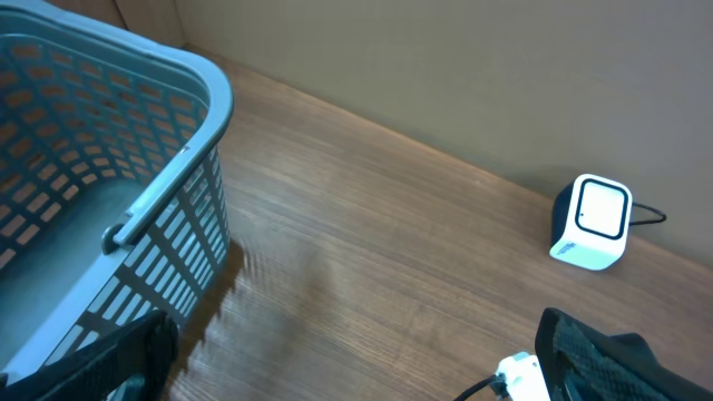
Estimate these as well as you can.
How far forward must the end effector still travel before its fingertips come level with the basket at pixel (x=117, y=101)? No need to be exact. That'd be 32 cm.
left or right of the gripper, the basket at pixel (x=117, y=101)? The basket at pixel (x=117, y=101)? left.
